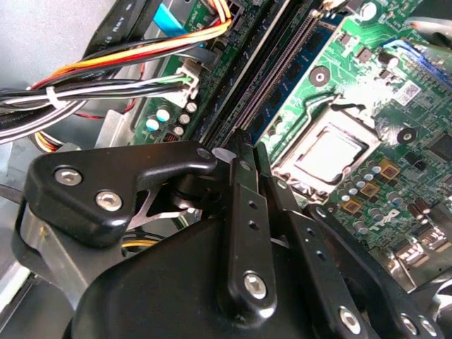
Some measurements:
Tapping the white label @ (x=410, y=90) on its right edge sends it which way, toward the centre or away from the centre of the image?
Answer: toward the centre
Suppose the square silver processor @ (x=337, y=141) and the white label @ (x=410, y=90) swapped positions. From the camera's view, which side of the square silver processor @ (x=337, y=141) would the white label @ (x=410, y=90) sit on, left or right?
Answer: left
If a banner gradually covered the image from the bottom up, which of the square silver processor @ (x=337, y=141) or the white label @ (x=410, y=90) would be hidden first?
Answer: the square silver processor
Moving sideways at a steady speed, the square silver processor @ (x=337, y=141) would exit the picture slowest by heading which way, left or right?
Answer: left
